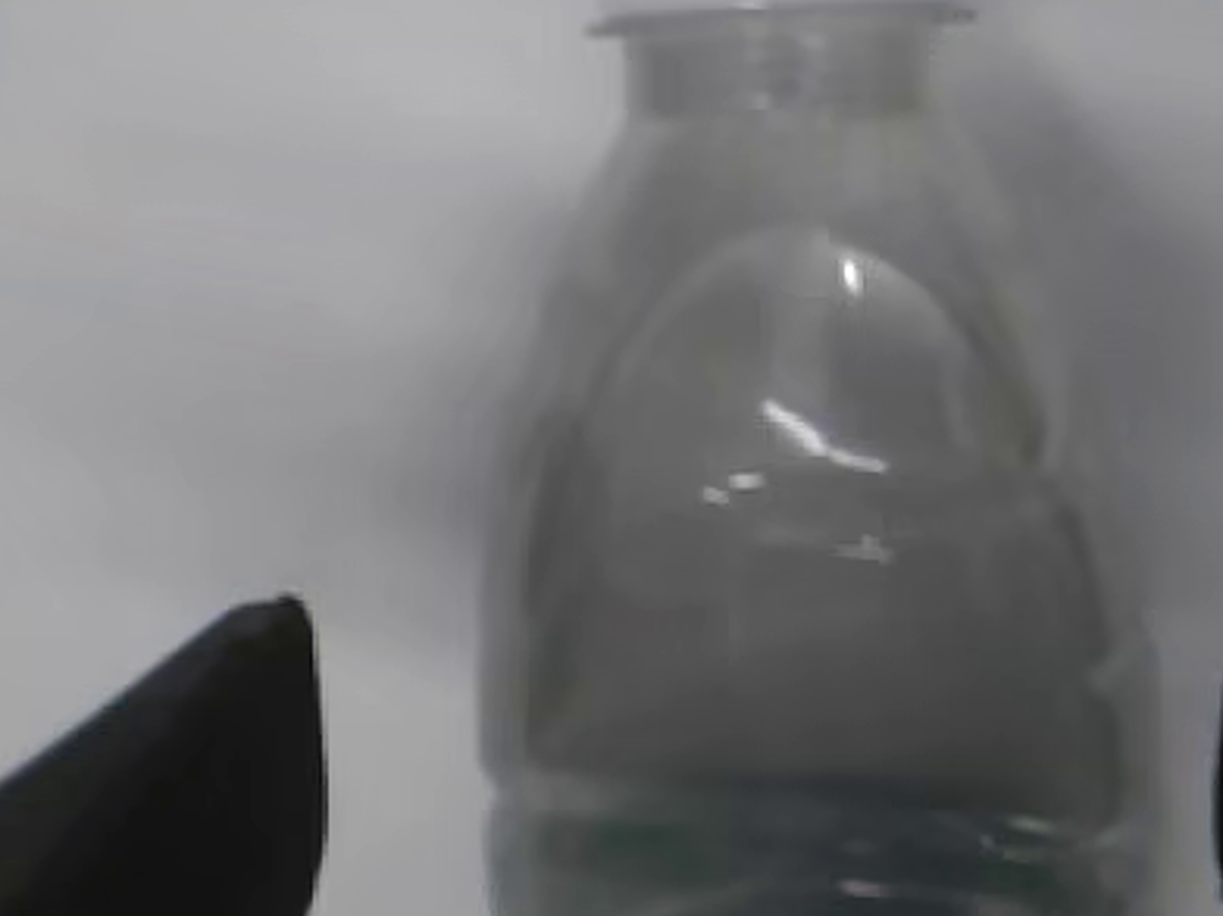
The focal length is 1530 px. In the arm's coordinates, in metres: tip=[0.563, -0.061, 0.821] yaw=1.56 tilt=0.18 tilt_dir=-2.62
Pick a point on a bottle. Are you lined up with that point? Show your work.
Bottle: pixel (811, 645)
Going straight down, the gripper lands at: (784, 551)
Gap right in the image ≈ 0.003 m
Gap up in the image ≈ -0.010 m
Image right, in the arm's axes = (cos(yaw), sin(yaw)) = (cos(1.56), sin(1.56)) = (0.011, 1.000)
Image up, in the arm's axes = (-sin(yaw), cos(yaw)) = (-1.000, 0.011)
Move = gap right × image right + gap up × image up = 0.003 × (0.011, 1.000) + (-0.010) × (-1.000, 0.011) = (0.010, 0.003) m
Target = tip + move = (0.563, -0.061) + (0.010, 0.003) = (0.573, -0.058) m
Length of the move = √(0.010² + 0.003²) = 0.010 m
Lined up (within 0.02 m)? 0.010 < 0.02, so yes
